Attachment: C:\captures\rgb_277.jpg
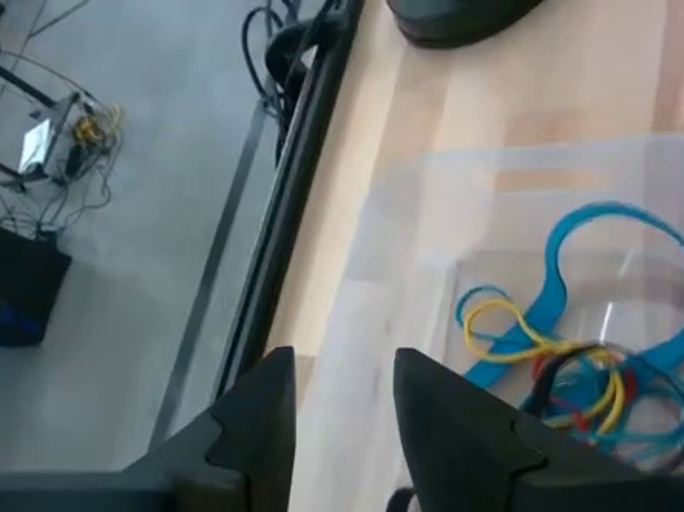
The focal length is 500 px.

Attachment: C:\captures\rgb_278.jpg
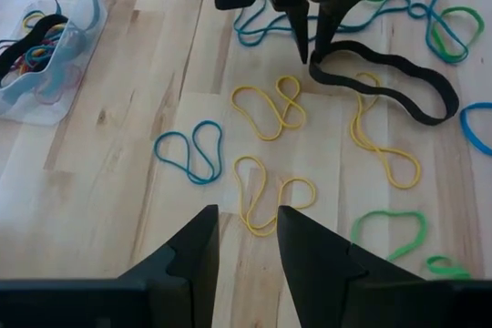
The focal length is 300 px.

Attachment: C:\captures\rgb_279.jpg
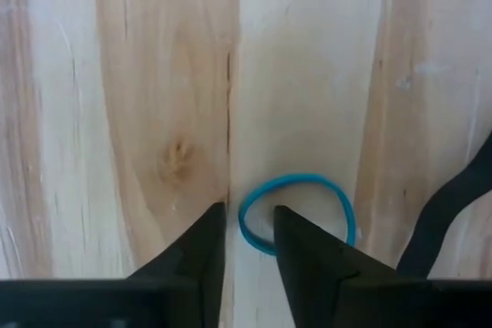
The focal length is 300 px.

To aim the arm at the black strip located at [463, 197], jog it 6 cm to the right and 2 cm up.
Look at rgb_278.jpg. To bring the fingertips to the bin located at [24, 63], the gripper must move 24 cm to the left, 5 cm up and 26 cm forward.
